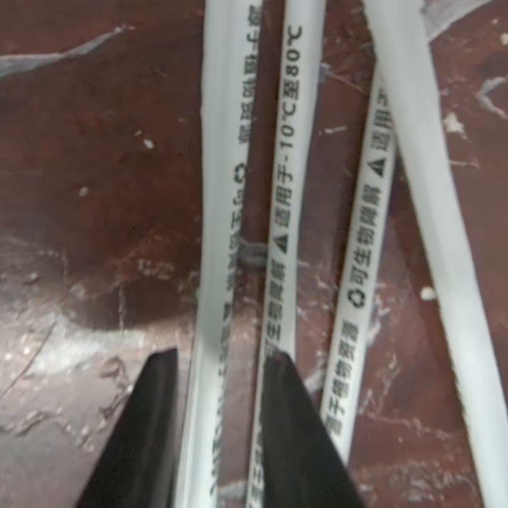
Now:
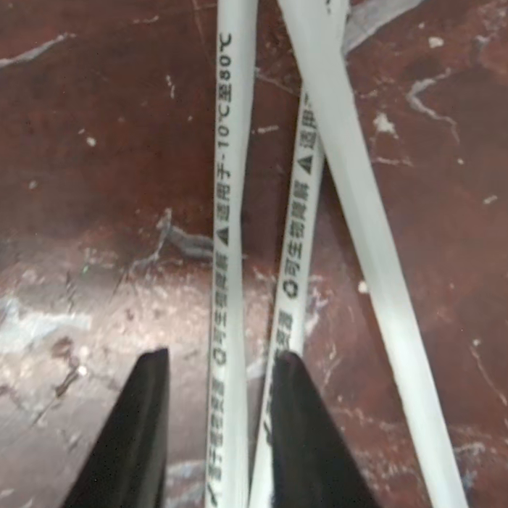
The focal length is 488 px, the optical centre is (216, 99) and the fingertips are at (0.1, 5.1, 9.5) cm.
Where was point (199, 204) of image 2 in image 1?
[259, 210]
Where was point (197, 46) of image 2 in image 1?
[263, 42]
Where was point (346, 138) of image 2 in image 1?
[425, 135]
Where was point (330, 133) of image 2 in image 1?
[408, 130]
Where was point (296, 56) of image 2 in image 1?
[375, 47]
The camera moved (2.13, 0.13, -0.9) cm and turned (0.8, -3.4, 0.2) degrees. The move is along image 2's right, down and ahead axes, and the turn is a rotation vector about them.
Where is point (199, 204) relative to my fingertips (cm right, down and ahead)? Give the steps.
Match in image 1: (259, 210)
Lens distortion: small
Corrected for the turn = (259, 210) rotated by (-0.8, 3.4, -0.2) degrees = (289, 218)
Parallax in x = 289 - 199 = 90 px
Pixels from centre = 289 - 216 = 73 px
Depth = (focal length · move right - pixels from centre · move ahead) / parallax = (488 · 2.13 - 73 · (-0.9)) / 90 = (1039.44 - (-65.7)) / 90 = 1105.14 / 90 = 12.3 cm
Right of the camera = (x - centre x) · depth / focal length = (199 - 216) · 12.3 / 488 = -0.4 cm
Down from the camera = (y - centre y) · depth / focal length = (204 - 99) · 12.3 / 488 = 2.6 cm
From the fingertips = (right, down, depth) - fingertips = (-0.4, 2.6, 12.3) - (0.1, 5.1, 9.5) = (-0.5, -2.5, 2.8) cm
Would closing now pinch that exact spot? no
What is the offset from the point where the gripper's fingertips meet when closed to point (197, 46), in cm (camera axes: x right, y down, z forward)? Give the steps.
Match in image 1: (263, 42)
Lens distortion: small
Corrected for the turn = (263, 42) rotated by (-0.8, 3.4, -0.2) degrees = (292, 48)
Parallax in x = 292 - 197 = 95 px
Pixels from centre = 292 - 216 = 76 px
Depth = (focal length · move right - pixels from centre · move ahead) / parallax = (488 · 2.13 - 76 · (-0.9)) / 95 = (1039.44 - (-68.4)) / 95 = 1107.84 / 95 = 11.7 cm
Right of the camera = (x - centre x) · depth / focal length = (197 - 216) · 11.7 / 488 = -0.5 cm
Down from the camera = (y - centre y) · depth / focal length = (46 - 99) · 11.7 / 488 = -1.3 cm
From the fingertips = (right, down, depth) - fingertips = (-0.5, -1.3, 11.7) - (0.1, 5.1, 9.5) = (-0.6, -6.4, 2.2) cm
Would closing now pinch that exact spot? no
